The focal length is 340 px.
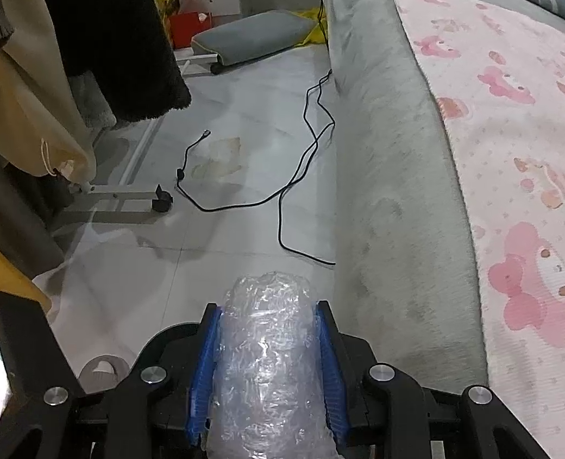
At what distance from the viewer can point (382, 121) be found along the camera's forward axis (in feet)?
1.029

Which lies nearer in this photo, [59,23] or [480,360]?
[480,360]

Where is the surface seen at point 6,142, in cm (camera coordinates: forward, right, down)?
(36.8, -41.9, -13.2)

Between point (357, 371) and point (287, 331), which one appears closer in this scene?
point (357, 371)

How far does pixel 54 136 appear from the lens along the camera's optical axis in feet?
1.223

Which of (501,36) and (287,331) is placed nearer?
(287,331)

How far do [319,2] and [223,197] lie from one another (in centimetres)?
129.5

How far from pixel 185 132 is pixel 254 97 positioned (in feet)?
0.830

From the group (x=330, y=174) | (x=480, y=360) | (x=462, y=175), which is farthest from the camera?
(x=330, y=174)

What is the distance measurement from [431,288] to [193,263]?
0.549 m

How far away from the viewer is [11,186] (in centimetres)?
46.1

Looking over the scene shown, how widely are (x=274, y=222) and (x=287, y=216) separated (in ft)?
0.103

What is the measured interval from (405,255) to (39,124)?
0.459 meters

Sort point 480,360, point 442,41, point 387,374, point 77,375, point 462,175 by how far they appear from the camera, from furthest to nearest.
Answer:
point 77,375 > point 442,41 > point 462,175 > point 480,360 > point 387,374

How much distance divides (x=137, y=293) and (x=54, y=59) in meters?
0.462

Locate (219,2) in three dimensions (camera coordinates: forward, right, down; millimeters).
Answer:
(1260, -277, -1044)

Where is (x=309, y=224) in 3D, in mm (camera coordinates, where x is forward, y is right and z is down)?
(697, 57, -11)

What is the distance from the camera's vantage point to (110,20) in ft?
1.173

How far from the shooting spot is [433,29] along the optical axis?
32.0cm

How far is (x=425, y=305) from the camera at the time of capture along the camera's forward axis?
0.576 feet

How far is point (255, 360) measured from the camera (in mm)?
99

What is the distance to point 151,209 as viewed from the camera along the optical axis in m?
0.742

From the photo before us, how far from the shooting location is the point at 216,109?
0.966 meters
